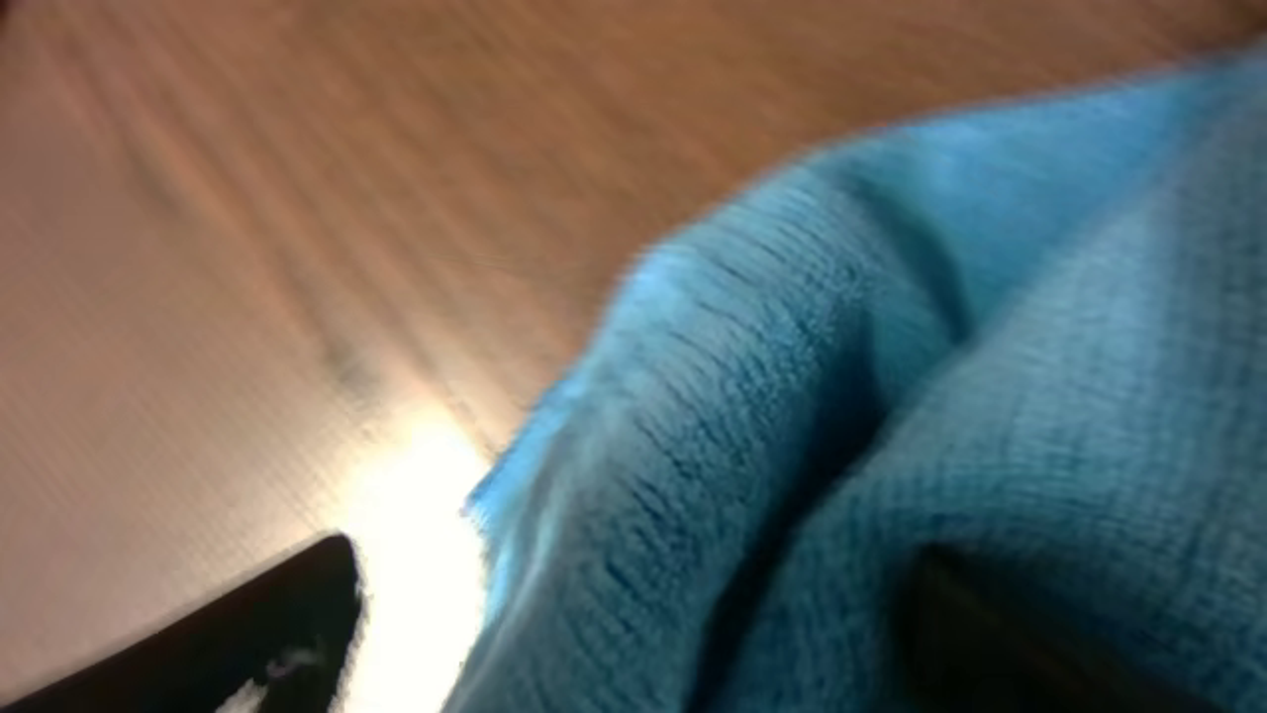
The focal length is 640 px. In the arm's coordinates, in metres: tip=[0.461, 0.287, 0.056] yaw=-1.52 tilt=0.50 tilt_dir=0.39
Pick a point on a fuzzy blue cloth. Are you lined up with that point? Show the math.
Fuzzy blue cloth: pixel (1026, 403)
Going straight down, the gripper lands at: (626, 589)
Gap right in the picture: about 0.057 m
Gap up in the picture: about 0.028 m
Picture right, in the arm's axes = (cos(yaw), sin(yaw)) = (cos(-1.52), sin(-1.52)) = (0.051, -0.999)
Picture up, in the arm's axes = (-sin(yaw), cos(yaw)) = (0.999, 0.051)
Move = gap right * picture right + gap up * picture up = 0.057 * (0.051, -0.999) + 0.028 * (0.999, 0.051) = (0.031, -0.056) m
Target = tip + move = (0.461, 0.287) + (0.031, -0.056) = (0.492, 0.231) m
Distance to move = sqrt(0.031^2 + (-0.056)^2) = 0.064 m
Lined up (within 0.02 m)? 0.064 >= 0.02, so no
